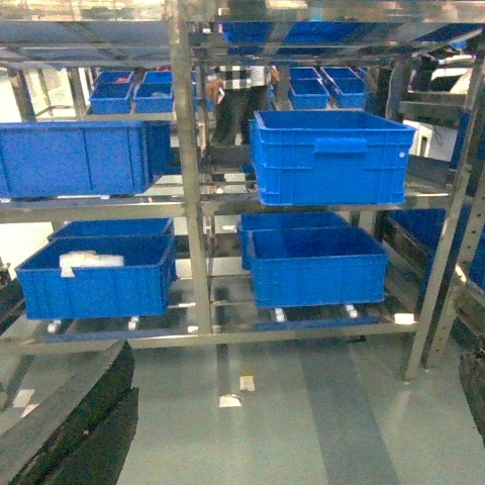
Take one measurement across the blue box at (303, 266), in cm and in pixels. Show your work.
Real span ≈ 41.2 cm
Edges: (251, 269), (386, 263)
Span in pixels = √((386 - 251)² + (269 - 263)²) = 135 px
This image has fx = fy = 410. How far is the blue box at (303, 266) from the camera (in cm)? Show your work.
Distance = focal length × real span / span in pixels = 410 × 41.2 / 135 = 125.1 cm
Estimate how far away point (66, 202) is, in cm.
97.4
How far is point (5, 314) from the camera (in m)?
1.307
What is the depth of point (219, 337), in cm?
118.5
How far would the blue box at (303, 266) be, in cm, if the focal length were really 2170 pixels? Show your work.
Distance = focal length × real span / span in pixels = 2170 × 41.2 / 135 = 662.3 cm
